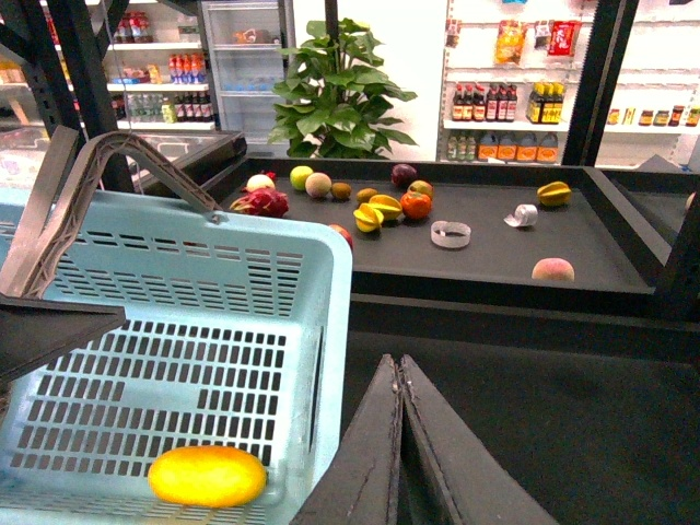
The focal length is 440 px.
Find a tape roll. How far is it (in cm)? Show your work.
Position in the image: (450, 232)
Edge pixels: (430, 235), (470, 235)
Size in pixels = 470 − 430 = 40 px
True size ≈ 10.0 cm
Depth = focal length × true size / size in pixels = 440 × 10.0 / 40 = 110.0 cm
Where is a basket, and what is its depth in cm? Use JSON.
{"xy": [196, 316], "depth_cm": 54.9}
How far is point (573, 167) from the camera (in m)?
1.331
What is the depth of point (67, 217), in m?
0.254
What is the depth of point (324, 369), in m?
0.350
